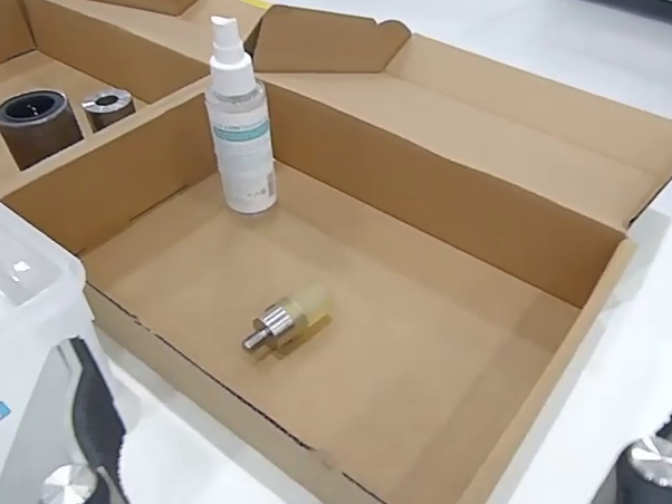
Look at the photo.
Let's figure out how wide the white bottle is. I need it in centimeters. Reply in plain English. About 3.8 cm.
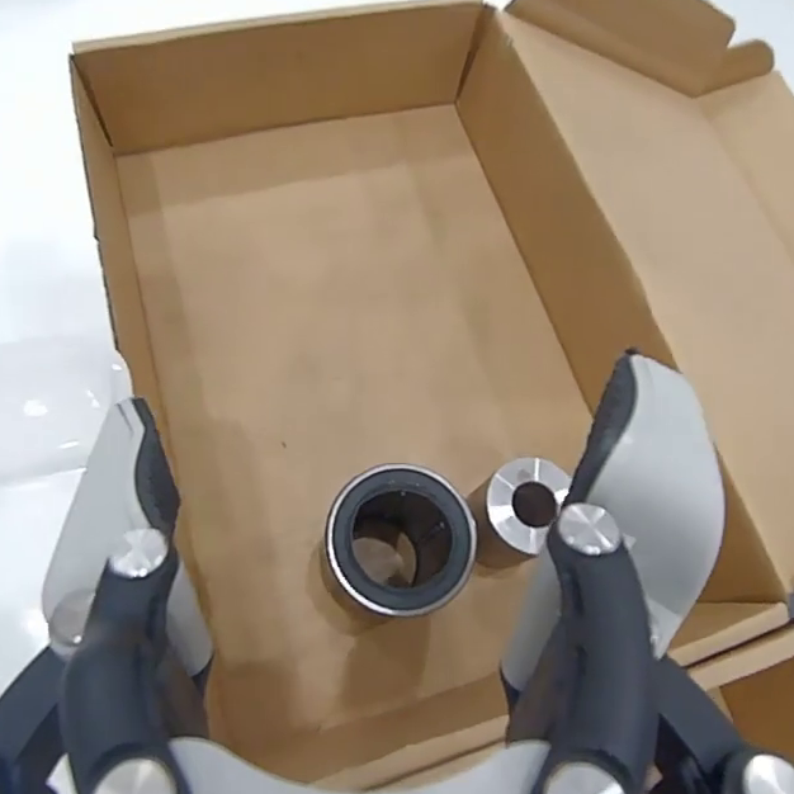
Let's figure out how wide the black cylindrical bearing at (x=411, y=519) is. I need it in centimeters. Reply in plain English. About 5.1 cm.
